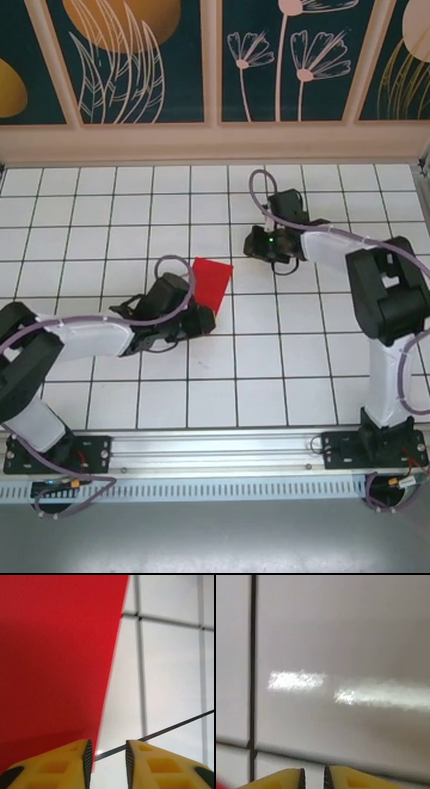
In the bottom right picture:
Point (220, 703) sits 143 mm from the camera.
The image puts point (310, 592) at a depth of 119 mm.
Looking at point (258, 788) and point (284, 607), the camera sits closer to point (258, 788).
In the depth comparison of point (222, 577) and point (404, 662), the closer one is point (404, 662).
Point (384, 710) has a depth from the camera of 111 mm.
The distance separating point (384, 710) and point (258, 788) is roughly 51 mm.
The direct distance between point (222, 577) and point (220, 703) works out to 54 mm.
